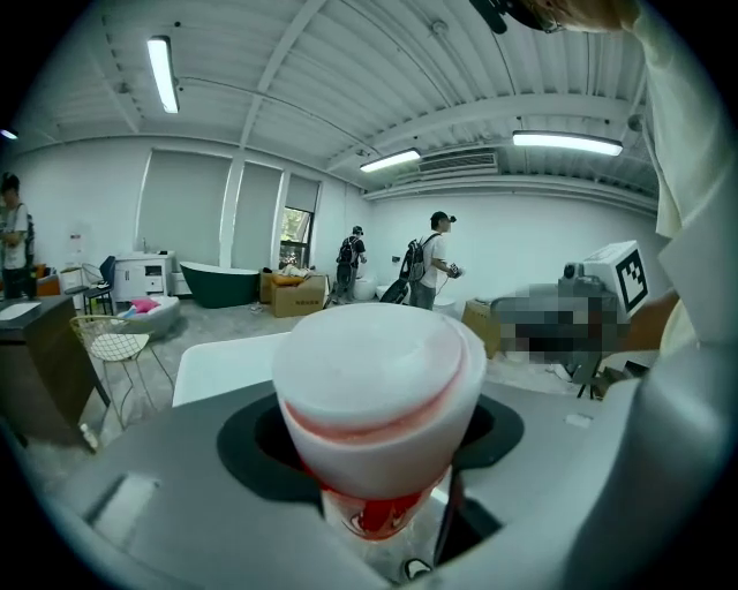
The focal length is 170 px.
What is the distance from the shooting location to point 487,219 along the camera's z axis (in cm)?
251.3

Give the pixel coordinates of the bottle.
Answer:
[375, 391]

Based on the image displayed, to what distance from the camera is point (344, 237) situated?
3.988 m

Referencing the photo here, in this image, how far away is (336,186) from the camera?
352.6 cm

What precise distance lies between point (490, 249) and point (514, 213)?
2.369 ft

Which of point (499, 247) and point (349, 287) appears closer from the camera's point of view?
point (499, 247)

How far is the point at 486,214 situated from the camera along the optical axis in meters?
2.515

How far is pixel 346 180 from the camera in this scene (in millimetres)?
3375

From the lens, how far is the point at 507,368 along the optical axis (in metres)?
1.719

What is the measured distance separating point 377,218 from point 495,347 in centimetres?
374.0

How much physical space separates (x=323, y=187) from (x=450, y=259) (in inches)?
118.68

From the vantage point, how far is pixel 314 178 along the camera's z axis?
3159 mm

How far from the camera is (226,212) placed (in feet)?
7.546

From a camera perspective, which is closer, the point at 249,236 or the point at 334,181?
the point at 249,236

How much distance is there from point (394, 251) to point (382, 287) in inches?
41.57

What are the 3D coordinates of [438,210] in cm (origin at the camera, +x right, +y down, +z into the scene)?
(133.3, -163.9, 310.5)

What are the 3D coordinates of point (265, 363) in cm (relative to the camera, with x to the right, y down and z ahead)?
(-53.4, 35.7, 77.4)
